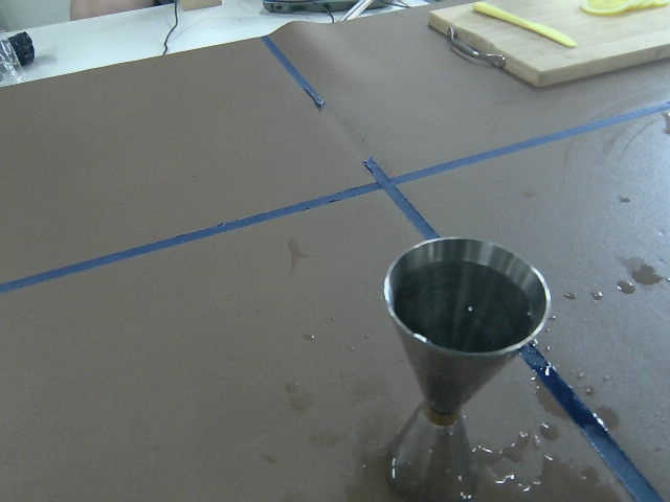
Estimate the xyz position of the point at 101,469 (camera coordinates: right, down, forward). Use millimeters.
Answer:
(-113, 103, 233)

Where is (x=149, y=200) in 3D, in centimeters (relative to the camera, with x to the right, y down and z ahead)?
(-15.3, -4.4, 39.9)

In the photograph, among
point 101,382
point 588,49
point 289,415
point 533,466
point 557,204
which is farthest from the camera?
point 588,49

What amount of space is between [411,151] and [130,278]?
25.2 cm

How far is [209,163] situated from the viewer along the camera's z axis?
436 mm

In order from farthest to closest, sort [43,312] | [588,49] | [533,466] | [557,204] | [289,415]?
[588,49], [557,204], [43,312], [289,415], [533,466]

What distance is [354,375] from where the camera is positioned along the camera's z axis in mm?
262

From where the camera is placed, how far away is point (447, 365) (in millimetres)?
138

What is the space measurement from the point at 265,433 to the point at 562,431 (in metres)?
0.14

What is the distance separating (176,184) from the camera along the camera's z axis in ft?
1.36

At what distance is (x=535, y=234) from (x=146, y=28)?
105.4 centimetres

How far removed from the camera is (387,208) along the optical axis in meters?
0.37

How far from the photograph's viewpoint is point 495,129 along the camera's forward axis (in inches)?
17.55

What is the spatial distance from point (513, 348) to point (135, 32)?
116.9 centimetres

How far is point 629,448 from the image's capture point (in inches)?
8.79

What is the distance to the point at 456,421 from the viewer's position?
0.621 ft

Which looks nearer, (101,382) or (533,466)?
(533,466)

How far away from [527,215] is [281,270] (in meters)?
0.18

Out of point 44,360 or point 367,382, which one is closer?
point 367,382

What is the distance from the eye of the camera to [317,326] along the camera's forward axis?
28.9cm

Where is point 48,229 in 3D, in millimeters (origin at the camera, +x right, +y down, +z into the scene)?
(-223, -19, 379)

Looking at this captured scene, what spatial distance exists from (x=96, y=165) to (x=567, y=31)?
1.760 ft
